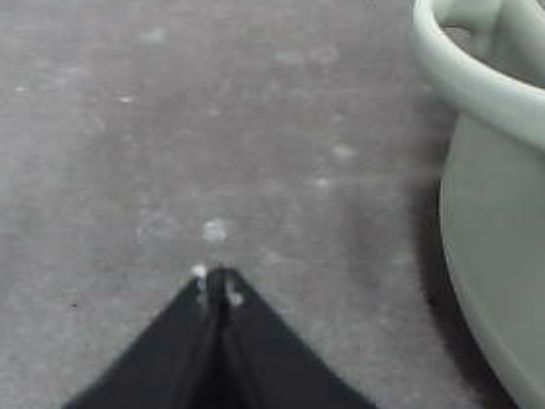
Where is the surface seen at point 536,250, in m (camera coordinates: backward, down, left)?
(-0.225, 0.011, -0.064)

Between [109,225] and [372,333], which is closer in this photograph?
[372,333]

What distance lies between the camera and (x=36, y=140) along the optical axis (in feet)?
1.185

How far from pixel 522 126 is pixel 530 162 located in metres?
0.045

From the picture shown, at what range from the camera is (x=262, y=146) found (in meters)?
0.373

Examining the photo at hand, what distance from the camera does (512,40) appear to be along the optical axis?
0.220 metres

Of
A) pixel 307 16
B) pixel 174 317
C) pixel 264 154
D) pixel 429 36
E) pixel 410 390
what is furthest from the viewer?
pixel 307 16

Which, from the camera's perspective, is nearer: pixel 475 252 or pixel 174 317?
pixel 174 317

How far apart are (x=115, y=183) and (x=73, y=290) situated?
0.194ft

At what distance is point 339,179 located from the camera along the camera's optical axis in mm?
358

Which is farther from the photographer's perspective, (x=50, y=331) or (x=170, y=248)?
(x=170, y=248)

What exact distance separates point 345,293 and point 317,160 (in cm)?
7.8

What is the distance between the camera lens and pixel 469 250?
261 millimetres

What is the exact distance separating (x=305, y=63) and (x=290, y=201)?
0.363 feet

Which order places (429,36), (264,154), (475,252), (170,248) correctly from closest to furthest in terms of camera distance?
(429,36)
(475,252)
(170,248)
(264,154)

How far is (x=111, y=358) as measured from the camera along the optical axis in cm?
27.5

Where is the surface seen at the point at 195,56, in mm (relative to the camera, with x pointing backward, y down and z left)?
(-428, -72, 37)

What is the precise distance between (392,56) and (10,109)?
187mm

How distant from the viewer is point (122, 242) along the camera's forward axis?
0.317m

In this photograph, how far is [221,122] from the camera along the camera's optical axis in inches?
15.11

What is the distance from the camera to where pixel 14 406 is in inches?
10.15

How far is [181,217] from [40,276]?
5.8 centimetres

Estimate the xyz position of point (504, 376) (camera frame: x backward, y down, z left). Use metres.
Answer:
(-0.252, 0.046, -0.062)
